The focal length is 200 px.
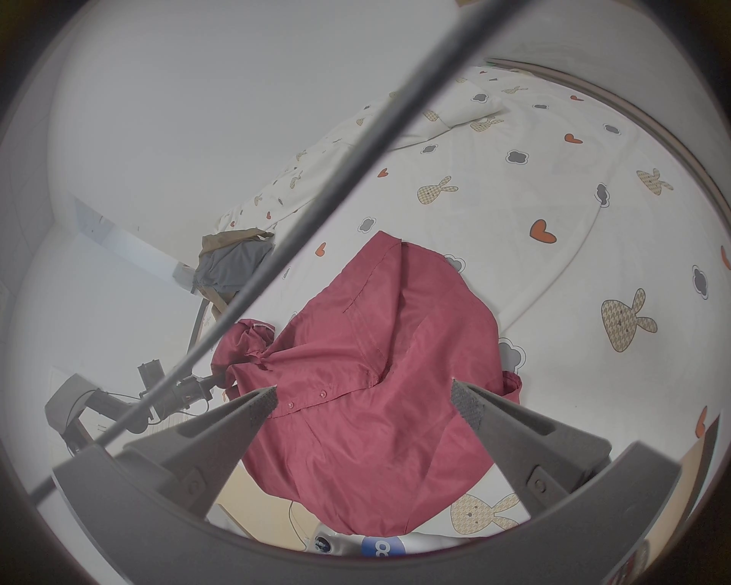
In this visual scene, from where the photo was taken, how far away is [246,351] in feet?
1.350

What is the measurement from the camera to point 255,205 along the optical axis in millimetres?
988

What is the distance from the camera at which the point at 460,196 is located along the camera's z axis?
31.3 cm

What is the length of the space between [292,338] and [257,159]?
1.168m

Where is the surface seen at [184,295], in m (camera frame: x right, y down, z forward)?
(-2.861, 0.051, 2.443)

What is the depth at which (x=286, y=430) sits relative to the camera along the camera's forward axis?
309 mm

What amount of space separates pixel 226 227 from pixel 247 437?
4.851ft

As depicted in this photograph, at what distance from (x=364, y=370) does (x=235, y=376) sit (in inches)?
13.40

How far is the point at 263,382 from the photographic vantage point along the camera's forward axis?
1.281 ft

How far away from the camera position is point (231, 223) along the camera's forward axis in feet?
3.578

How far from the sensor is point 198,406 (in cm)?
61.0

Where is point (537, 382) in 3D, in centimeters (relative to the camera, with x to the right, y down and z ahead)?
(18.4, 9.7, 15.7)

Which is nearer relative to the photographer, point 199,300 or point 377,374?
point 377,374

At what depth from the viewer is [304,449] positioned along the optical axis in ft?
0.874

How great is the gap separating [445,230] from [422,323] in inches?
6.47

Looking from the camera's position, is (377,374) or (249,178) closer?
(377,374)

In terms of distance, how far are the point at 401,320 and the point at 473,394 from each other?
206 mm

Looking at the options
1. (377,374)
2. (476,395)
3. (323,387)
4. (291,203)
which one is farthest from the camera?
(291,203)

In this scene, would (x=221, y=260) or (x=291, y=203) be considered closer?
(x=221, y=260)

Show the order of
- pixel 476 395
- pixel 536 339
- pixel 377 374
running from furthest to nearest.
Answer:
pixel 377 374, pixel 536 339, pixel 476 395

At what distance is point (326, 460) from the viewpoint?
0.770 ft

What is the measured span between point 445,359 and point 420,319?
65mm

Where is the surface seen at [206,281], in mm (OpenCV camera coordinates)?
(-592, -39, 617)
